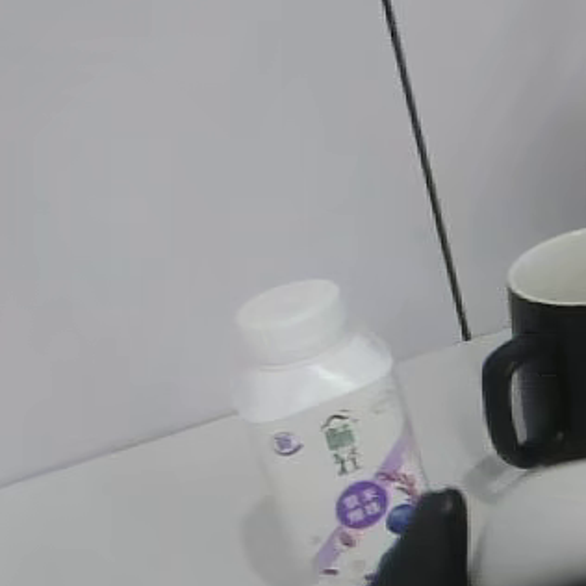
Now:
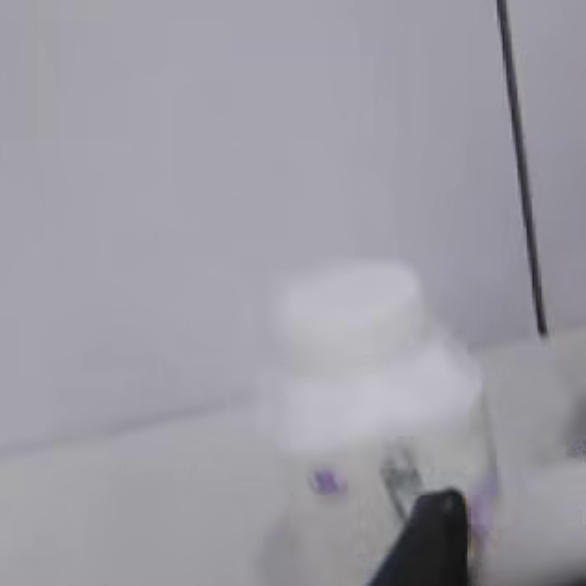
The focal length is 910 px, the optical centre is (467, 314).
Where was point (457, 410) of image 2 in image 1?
[375, 382]
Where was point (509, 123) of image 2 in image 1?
[416, 166]
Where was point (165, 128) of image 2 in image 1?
[132, 196]
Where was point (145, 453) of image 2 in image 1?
[137, 468]
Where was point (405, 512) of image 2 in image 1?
[344, 461]
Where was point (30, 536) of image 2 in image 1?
[48, 541]
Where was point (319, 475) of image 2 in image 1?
[279, 439]
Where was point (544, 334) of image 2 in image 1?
[468, 340]
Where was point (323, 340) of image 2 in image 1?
[271, 339]
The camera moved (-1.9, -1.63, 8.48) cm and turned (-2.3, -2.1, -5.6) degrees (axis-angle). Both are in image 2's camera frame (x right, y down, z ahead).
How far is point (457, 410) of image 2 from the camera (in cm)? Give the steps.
In image 1: (375, 382)
Lens distortion: small
With the camera's turn undone = (375, 382) rotated by (2.3, 2.1, 5.6) degrees = (404, 338)
Parallax in y = 338 − 410 = -72 px
Pixels from centre = 338 − 314 = 24 px
Depth = (focal length × move down − pixels from centre × move ahead) ÷ parallax = (910 × (-1.63) − 24 × 8.48) ÷ (-72) = (-1483.3 − 203.52) ÷ (-72) = -1686.82 ÷ (-72) = 23.4 cm
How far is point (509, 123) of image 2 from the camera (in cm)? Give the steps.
In image 1: (416, 166)
Lens distortion: small
With the camera's turn undone = (416, 166) rotated by (2.3, 2.1, 5.6) degrees = (466, 126)
Parallax in x = 466 − 509 = -43 px
Pixels from centre = 466 − 467 = -1 px
Depth = (focal length × move right − pixels from centre × move ahead) ÷ parallax = (910 × (-1.9) − (-1) × 8.48) ÷ (-43) = (-1729 − (-8.48)) ÷ (-43) = -1720.52 ÷ (-43) = 40.0 cm
